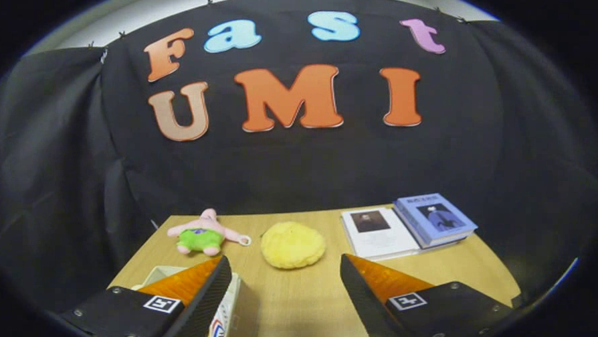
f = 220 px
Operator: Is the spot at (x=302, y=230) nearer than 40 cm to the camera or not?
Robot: No
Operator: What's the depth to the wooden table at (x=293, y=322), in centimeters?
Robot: Estimated at 33.1 cm.
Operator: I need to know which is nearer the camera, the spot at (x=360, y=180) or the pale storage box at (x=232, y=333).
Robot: The closer one is the pale storage box at (x=232, y=333).
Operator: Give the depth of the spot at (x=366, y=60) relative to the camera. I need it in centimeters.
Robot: Somewhere near 67.3 cm.
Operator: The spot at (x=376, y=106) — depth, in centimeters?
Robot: Maybe 73.8 cm.
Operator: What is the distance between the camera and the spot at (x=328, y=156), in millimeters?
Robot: The spot at (x=328, y=156) sits about 814 mm away.
